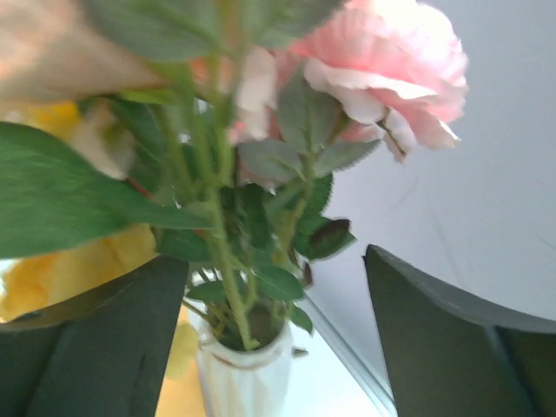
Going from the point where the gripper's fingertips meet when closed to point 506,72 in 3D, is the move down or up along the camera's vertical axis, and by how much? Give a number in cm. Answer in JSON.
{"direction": "up", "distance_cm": 11.7}

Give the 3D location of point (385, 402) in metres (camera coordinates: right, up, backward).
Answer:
(0.137, -0.244, -0.432)

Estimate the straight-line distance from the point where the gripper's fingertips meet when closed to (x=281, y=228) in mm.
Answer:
32

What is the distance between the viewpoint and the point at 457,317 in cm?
7.4

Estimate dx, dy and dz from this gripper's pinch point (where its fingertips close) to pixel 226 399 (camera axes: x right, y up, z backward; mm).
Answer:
(-40, -129, -116)

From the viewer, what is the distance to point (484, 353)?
6.4 centimetres

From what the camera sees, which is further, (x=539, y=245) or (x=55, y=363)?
(x=539, y=245)

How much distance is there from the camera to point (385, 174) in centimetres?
36.8

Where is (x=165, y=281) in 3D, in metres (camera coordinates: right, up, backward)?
(-0.041, -0.025, -0.121)

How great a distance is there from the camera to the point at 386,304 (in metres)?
0.12

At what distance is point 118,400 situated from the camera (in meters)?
0.09

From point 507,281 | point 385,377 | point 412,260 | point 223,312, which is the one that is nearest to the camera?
point 223,312

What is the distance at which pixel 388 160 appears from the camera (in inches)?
14.04

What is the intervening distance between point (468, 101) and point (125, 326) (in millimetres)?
286

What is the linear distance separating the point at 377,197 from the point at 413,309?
30.6cm

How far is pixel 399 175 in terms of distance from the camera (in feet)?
1.15

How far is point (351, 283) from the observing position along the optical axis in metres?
0.49

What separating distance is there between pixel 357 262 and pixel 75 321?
1.381ft

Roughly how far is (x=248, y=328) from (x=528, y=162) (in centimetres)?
23.3

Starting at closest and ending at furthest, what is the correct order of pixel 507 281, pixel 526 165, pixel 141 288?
pixel 141 288, pixel 526 165, pixel 507 281

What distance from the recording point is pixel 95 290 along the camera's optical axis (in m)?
0.09

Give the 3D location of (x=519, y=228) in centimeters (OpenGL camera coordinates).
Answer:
(19.1, -1.2, -26.6)

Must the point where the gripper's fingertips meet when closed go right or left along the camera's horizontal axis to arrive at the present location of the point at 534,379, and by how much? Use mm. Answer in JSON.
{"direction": "right", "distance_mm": 43}

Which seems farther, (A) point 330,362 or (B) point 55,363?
(A) point 330,362

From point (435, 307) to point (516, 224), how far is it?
238 millimetres

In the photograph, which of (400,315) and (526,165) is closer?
(400,315)

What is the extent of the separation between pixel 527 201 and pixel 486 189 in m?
0.03
